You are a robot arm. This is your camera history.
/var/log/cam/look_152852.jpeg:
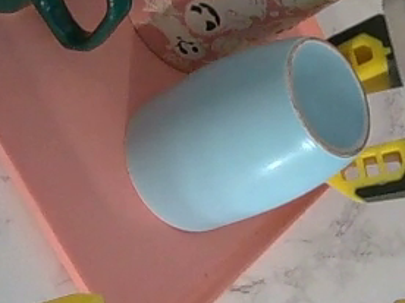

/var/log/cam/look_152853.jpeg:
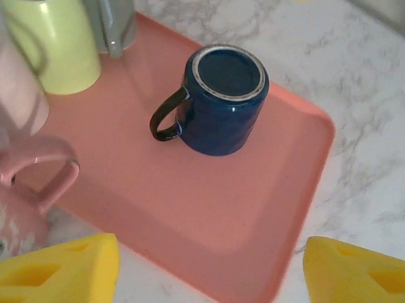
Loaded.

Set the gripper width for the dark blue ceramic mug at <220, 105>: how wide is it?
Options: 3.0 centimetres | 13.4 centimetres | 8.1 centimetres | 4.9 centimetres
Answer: 8.1 centimetres
